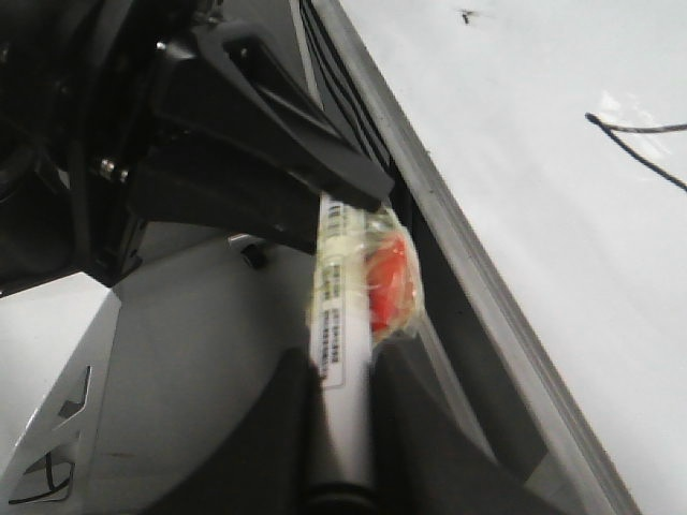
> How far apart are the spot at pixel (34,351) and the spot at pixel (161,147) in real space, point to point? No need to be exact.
Close to 351 mm.
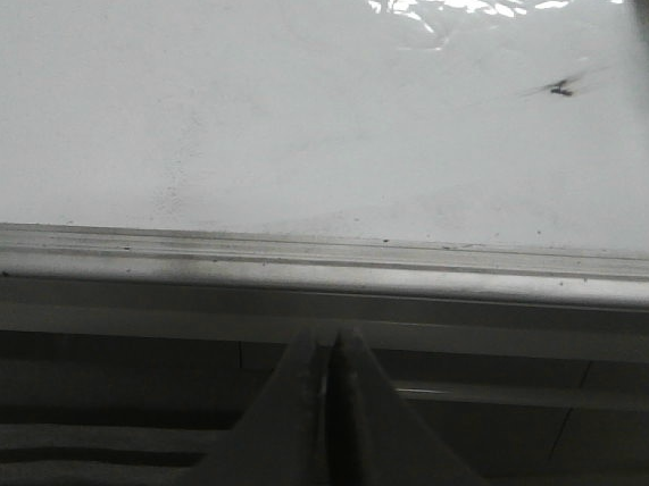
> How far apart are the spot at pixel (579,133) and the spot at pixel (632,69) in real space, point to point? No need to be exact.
Close to 31 mm.
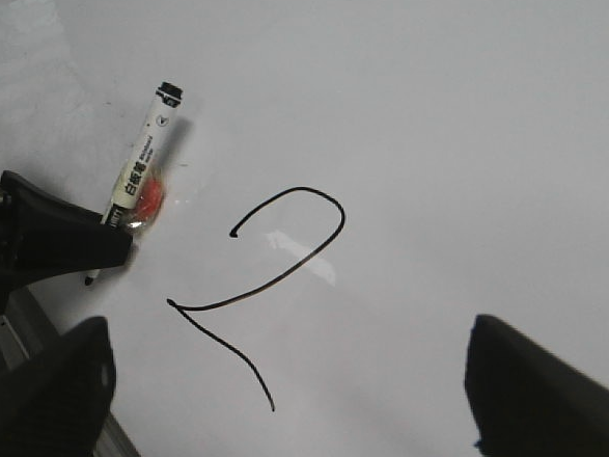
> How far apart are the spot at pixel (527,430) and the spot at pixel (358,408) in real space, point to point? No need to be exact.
Close to 156 mm.
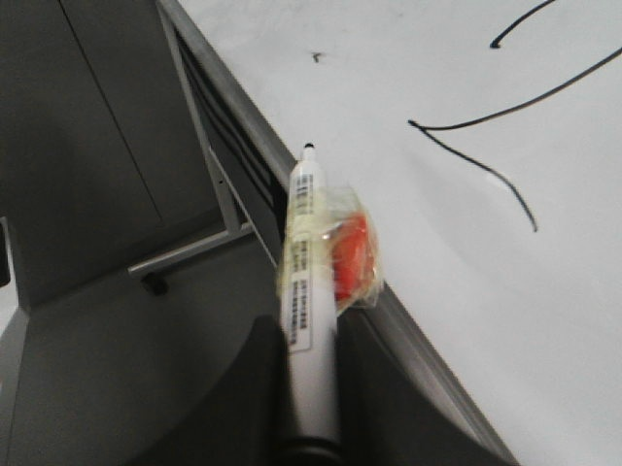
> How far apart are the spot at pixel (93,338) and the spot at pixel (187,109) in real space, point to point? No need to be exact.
Close to 725 mm.
